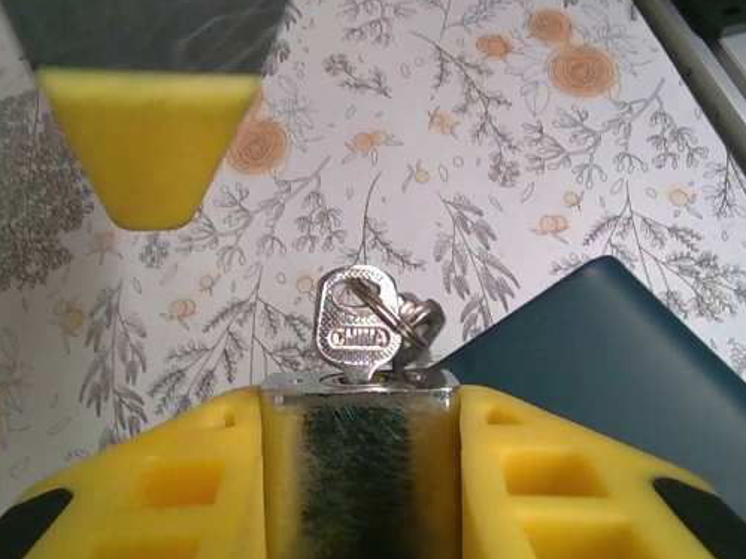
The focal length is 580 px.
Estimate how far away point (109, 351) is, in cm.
30.5
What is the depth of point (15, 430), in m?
0.292
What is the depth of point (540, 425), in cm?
7.6
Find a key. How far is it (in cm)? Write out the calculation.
Pixel: (355, 340)
Endpoints: (315, 324), (388, 324)
Size in the image = 388 - 315 = 73 px
True size ≈ 1.2 cm
Depth = focal length × true size / size in the image = 580 × 1.2 / 73 = 9.5 cm
